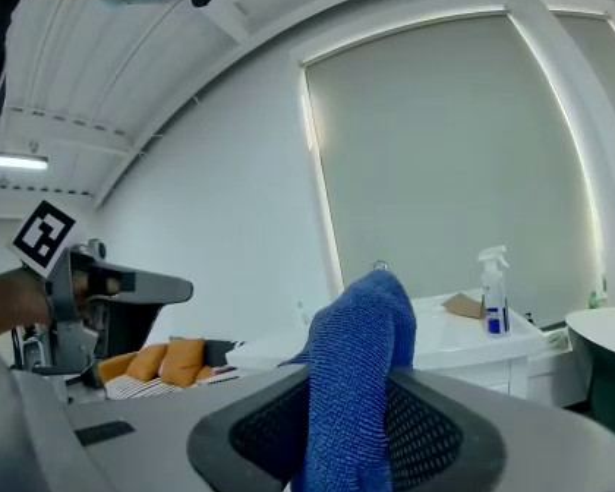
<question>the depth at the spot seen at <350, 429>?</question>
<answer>0.07 m.</answer>
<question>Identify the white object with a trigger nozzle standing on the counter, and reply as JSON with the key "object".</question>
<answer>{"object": "spray bottle"}</answer>
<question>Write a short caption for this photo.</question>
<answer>Gripper holding a blue cloth near a white counter</answer>
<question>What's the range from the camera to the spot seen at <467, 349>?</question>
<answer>The spot seen at <467, 349> sits about 0.40 m away.</answer>
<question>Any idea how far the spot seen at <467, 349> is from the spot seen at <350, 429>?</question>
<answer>Roughly 0.52 m in a straight line.</answer>
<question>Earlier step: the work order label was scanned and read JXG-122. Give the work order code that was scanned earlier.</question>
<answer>JXG-122</answer>
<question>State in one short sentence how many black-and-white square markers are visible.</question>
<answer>There is one black-and-white square marker.</answer>
